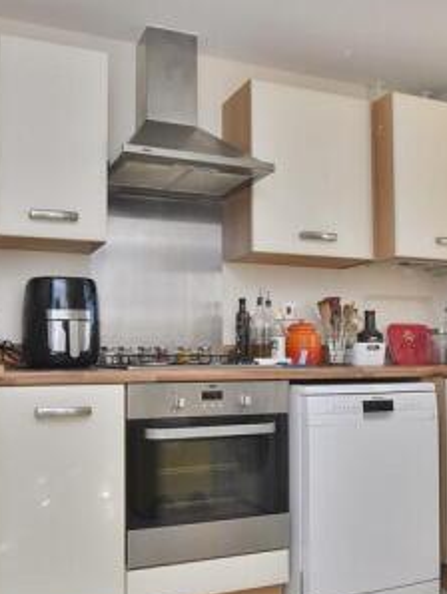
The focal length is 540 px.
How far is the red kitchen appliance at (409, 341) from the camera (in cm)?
263.5
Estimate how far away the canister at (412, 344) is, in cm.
263.5
